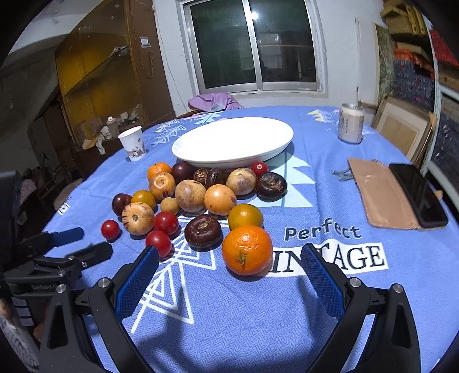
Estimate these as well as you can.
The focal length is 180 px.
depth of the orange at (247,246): 139 millimeters
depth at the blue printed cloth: 122 millimeters
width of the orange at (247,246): 44 millimeters
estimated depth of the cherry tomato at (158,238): 176 millimeters
